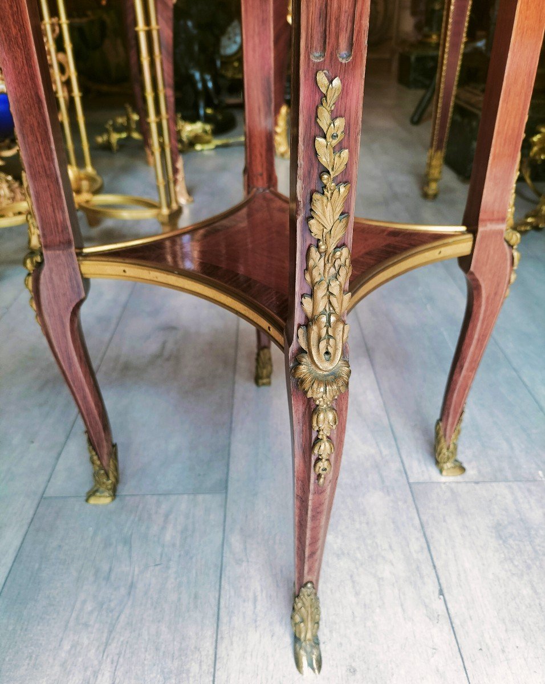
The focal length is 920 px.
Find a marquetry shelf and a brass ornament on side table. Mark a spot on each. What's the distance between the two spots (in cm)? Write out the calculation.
Marquetry shelf: at (261, 259), depth ≈ 82.0 cm
Brass ornament on side table: at (325, 286), depth ≈ 64.4 cm
Offset in the image plane ≈ 5.9 cm
Depth offset = 82.0 − 64.4 = 17.6 cm
Total distance = √(offset in the image plane² + depth offset²) = √(5.9² + 17.6²) = 18.6 cm
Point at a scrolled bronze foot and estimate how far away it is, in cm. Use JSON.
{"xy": [306, 630], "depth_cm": 76.9}
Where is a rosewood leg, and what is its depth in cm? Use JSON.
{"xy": [75, 366], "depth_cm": 82.8}
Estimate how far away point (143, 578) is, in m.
0.833
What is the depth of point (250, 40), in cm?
89.1
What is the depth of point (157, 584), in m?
0.828
